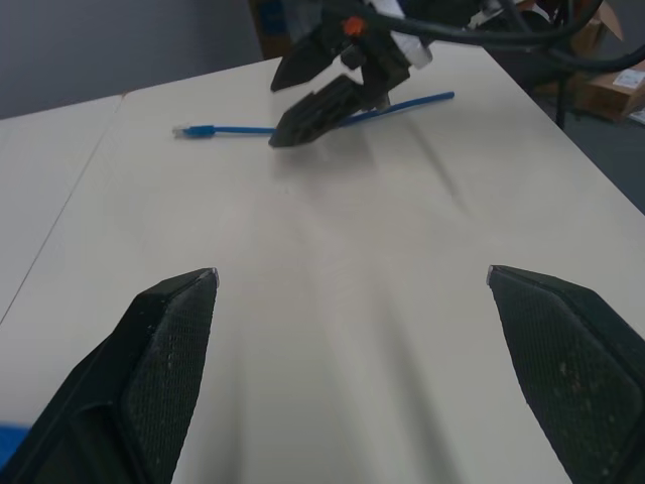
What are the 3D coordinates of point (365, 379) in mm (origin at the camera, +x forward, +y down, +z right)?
(213, 73, 23)

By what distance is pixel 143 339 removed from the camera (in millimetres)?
65

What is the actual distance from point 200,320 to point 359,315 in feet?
0.532

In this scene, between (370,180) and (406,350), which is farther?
(370,180)

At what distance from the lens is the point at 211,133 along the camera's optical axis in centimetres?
41.1

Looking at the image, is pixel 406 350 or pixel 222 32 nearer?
pixel 406 350

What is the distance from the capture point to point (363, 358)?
22.2 centimetres

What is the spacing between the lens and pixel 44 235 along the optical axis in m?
0.363

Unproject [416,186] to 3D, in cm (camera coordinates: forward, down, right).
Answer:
(30.7, -4.4, 7.3)

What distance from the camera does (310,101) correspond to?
0.298 meters

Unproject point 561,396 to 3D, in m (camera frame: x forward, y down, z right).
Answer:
(0.073, 0.028, 0.044)

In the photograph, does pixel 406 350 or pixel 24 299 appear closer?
pixel 406 350

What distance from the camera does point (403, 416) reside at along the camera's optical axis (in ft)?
0.645

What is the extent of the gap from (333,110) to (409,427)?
21.6 cm

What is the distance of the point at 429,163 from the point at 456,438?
208 mm

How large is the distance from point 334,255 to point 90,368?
221 millimetres

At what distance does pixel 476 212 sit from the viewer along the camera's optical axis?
282 mm

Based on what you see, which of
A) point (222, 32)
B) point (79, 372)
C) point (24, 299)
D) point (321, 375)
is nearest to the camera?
point (79, 372)

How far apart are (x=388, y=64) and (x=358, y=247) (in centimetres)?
12.2

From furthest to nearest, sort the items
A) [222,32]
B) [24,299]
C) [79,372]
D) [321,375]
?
[222,32]
[24,299]
[321,375]
[79,372]

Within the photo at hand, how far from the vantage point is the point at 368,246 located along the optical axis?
0.909 feet

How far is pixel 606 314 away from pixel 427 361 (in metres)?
0.154

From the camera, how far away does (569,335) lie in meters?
0.070
